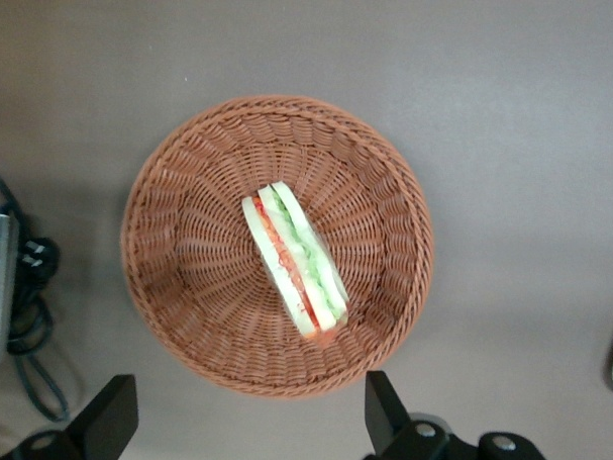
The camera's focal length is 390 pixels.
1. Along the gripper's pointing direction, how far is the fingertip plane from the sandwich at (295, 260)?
6.5 in
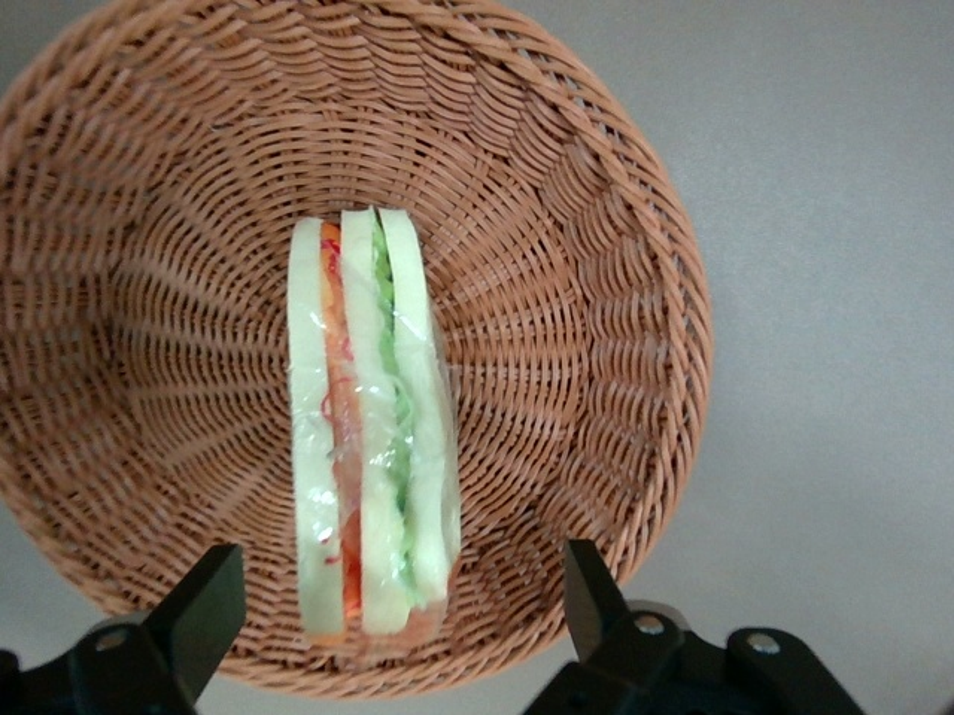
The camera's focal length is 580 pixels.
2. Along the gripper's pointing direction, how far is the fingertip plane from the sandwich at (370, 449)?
0.5 in
